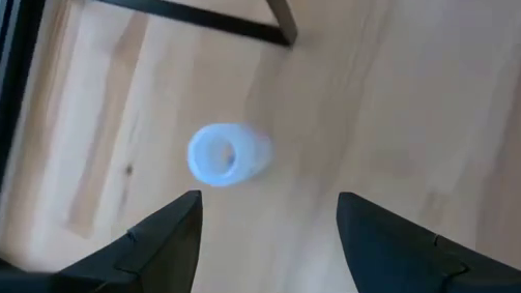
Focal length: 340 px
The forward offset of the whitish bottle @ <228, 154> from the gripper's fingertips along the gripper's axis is 4.9 inches.
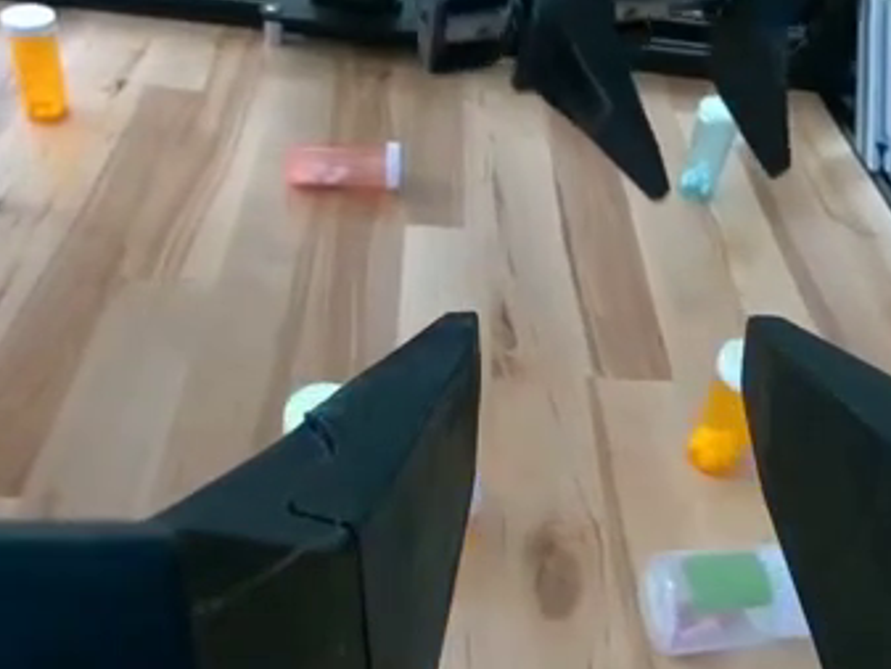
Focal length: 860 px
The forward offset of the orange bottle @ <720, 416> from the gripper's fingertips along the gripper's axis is 8.6 inches.
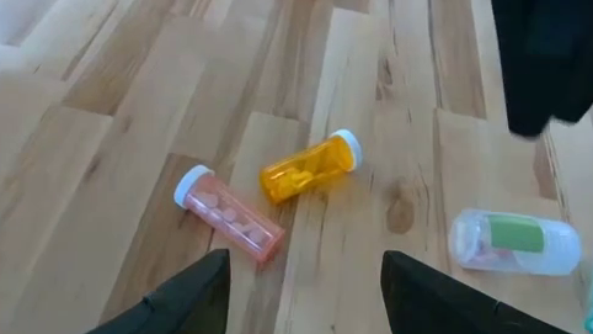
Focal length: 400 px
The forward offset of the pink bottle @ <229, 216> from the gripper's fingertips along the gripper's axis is 4.5 inches.
